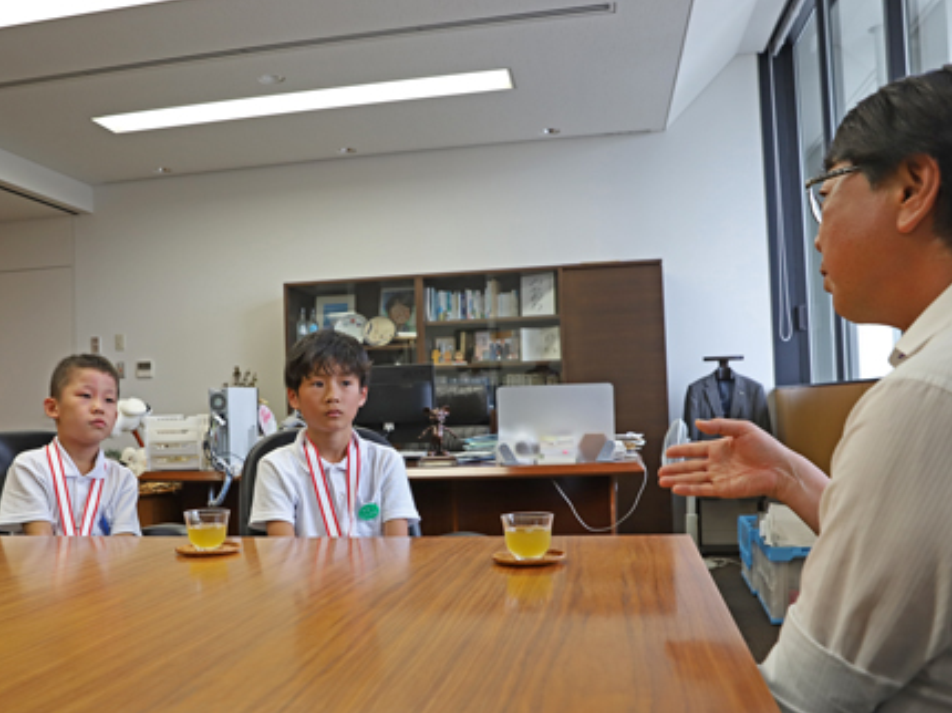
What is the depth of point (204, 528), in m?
1.517
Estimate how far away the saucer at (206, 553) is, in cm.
150.7
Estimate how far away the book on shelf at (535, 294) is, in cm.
569.9
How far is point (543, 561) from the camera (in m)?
1.290
